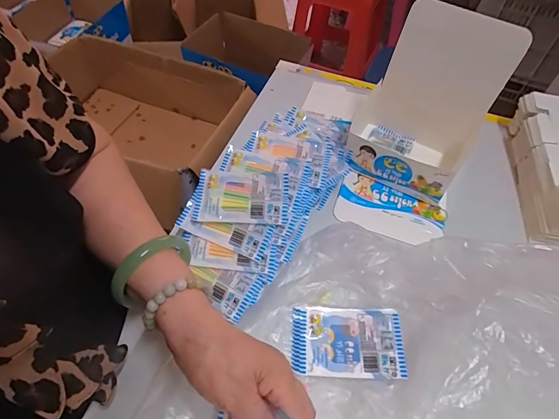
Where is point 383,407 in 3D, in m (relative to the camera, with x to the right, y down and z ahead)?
(0.095, 0.181, 0.341)

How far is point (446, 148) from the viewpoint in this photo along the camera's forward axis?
21.52 inches

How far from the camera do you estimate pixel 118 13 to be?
3.807 ft

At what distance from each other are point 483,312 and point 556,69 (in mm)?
1357

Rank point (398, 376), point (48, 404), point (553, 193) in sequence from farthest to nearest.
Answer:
point (553, 193)
point (398, 376)
point (48, 404)

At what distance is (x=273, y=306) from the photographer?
0.406m

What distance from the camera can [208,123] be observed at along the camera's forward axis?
919mm

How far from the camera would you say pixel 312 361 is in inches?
14.72

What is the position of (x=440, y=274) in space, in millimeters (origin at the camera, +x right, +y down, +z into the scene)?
(163, 66, 378)

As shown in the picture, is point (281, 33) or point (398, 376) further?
point (281, 33)

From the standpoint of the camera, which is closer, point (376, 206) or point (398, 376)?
point (398, 376)

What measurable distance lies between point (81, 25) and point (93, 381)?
1.373 meters

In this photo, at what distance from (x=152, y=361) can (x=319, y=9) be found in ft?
5.253

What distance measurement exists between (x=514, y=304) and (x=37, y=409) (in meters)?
0.388

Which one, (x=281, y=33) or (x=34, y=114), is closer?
(x=34, y=114)

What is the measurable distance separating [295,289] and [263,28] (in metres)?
0.955

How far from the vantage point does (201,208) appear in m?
0.408

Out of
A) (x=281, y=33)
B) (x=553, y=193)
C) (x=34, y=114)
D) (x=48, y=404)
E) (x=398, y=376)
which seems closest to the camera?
(x=48, y=404)

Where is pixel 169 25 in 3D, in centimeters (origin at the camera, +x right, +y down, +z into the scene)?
(-45.4, -75.7, 150.4)

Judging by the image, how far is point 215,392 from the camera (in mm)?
260

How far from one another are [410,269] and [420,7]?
311 millimetres

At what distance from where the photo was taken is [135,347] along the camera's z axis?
38.1 centimetres

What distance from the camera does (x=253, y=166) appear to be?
0.435 m
